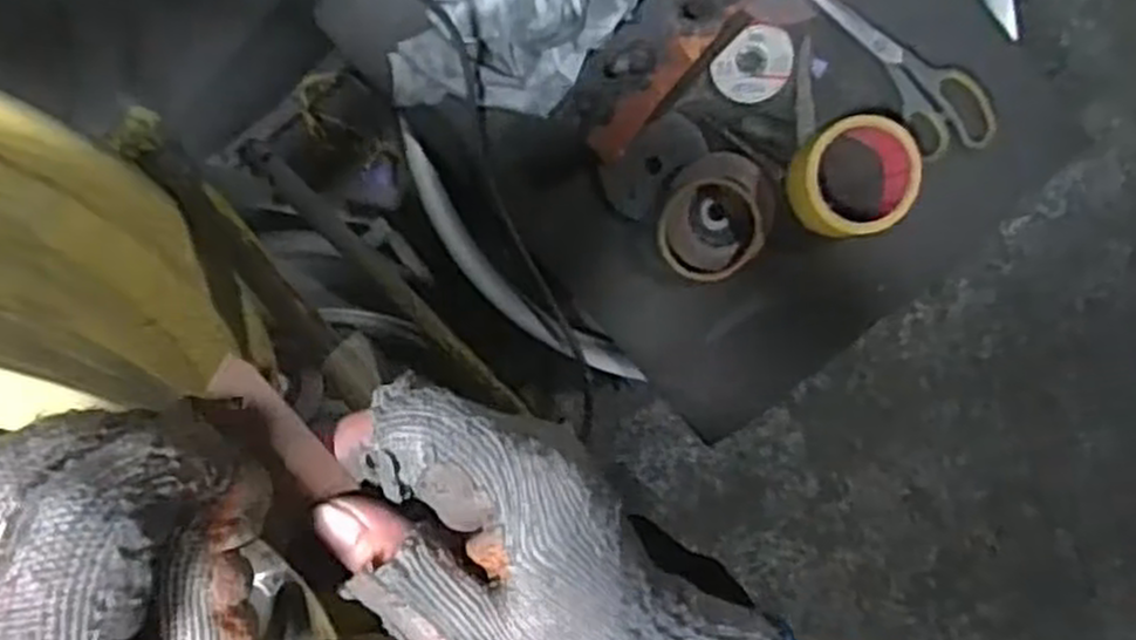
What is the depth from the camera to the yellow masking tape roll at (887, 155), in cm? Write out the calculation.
Edge pixels: (785, 176), (922, 176)
Physical span parallel to the image plane ~ 10.7 cm
Apparent span = 922 - 785 = 137 px
Focal length ~ 930 px
Depth = focal length * physical span / apparent span = 930 * 10.7 / 137 = 72.6 cm
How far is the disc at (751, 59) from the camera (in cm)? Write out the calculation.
Edge pixels: (709, 65), (794, 65)
Physical span parallel to the image plane ~ 6.9 cm
Apparent span = 794 - 709 = 85 px
Depth = focal length * physical span / apparent span = 930 * 6.9 / 85 = 75.5 cm
